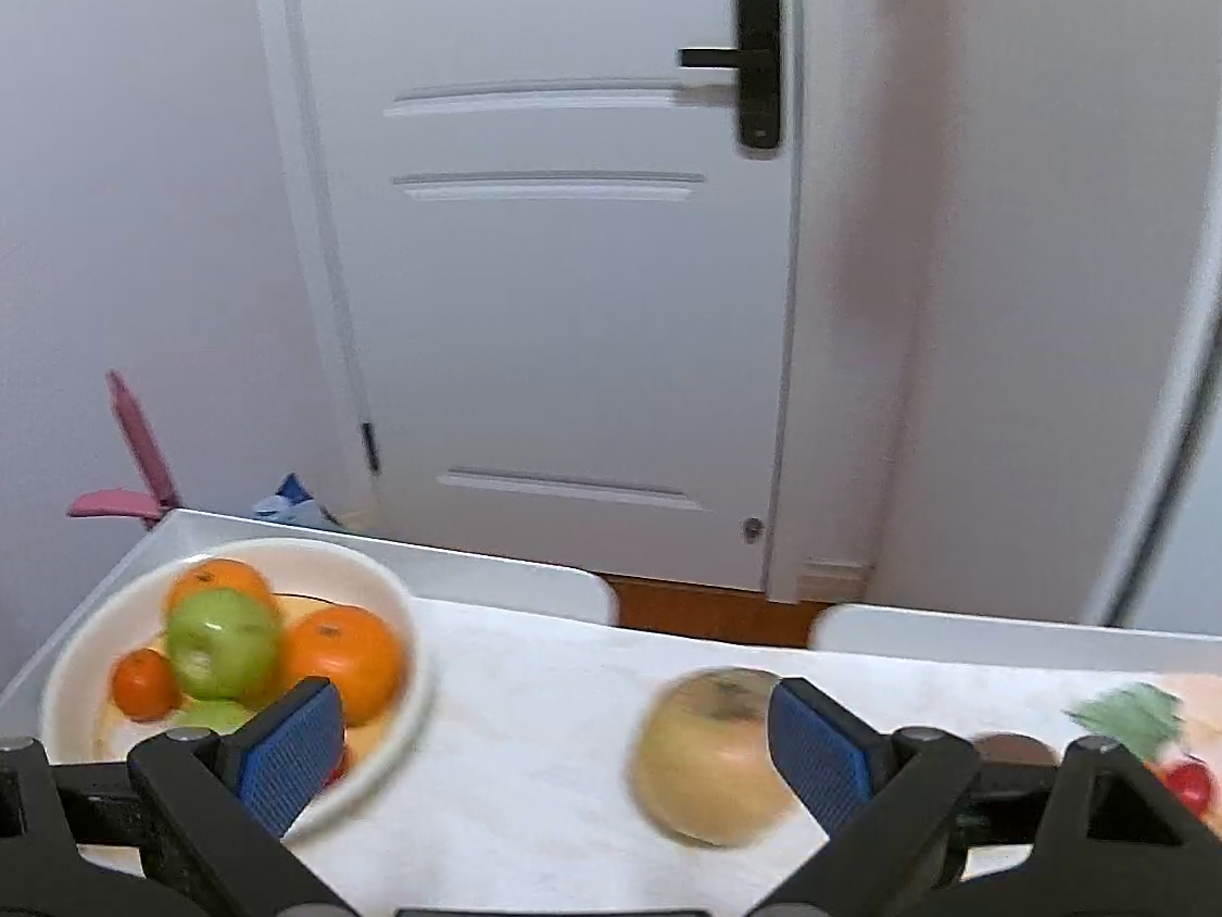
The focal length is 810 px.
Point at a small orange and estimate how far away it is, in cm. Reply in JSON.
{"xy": [349, 647], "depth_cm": 35.7}
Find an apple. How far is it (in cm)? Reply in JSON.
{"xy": [222, 637], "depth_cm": 32.9}
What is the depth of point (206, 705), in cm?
32.6
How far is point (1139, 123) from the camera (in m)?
0.335
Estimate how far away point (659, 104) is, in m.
1.055
